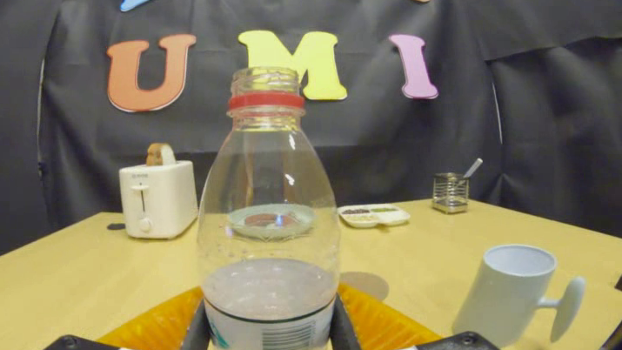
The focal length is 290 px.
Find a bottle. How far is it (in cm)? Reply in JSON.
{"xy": [270, 232], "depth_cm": 9.9}
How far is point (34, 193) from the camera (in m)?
0.682
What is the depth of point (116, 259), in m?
0.409
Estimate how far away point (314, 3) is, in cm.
84.2
